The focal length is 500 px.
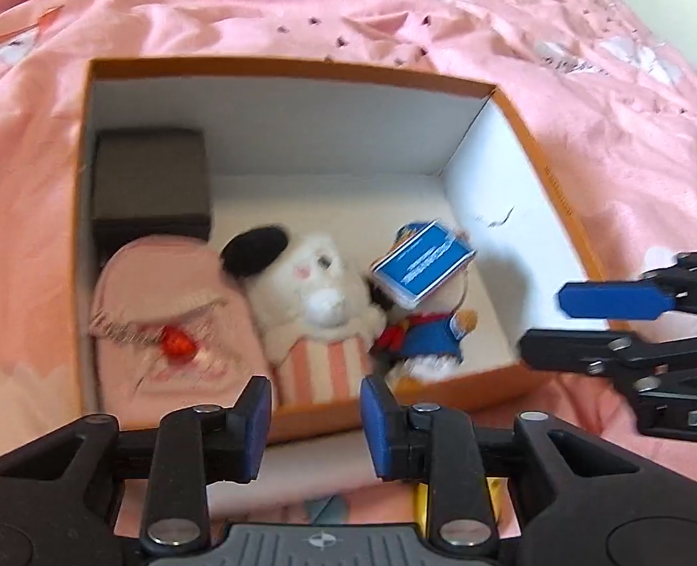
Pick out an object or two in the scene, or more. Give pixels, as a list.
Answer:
- orange-rimmed box [539, 145]

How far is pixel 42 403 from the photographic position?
0.762ft

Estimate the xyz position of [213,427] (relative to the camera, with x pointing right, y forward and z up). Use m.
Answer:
(-0.029, 0.101, -0.031)

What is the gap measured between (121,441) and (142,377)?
142 mm

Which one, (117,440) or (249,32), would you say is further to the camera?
(249,32)

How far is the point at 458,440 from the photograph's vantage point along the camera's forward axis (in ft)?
0.30

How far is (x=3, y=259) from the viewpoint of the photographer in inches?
10.55

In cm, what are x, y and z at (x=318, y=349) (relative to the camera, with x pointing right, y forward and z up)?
(-1.6, 25.9, -3.5)

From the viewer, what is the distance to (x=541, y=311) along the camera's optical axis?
0.34m

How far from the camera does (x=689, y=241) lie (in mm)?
365

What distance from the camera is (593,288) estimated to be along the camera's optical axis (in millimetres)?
214

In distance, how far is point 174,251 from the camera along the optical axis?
0.27 metres

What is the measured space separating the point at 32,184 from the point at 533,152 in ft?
1.20

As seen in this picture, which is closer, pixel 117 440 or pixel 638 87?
pixel 117 440

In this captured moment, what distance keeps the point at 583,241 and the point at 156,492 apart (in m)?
0.30

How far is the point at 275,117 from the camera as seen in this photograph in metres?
0.33

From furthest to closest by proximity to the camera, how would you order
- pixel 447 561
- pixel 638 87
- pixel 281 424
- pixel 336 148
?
pixel 638 87, pixel 336 148, pixel 281 424, pixel 447 561

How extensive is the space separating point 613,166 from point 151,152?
1.318 feet
